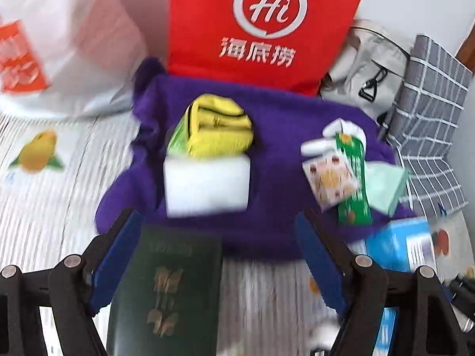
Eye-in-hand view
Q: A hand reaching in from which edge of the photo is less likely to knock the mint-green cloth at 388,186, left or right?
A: left
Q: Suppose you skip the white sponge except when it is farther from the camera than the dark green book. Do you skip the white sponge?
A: no
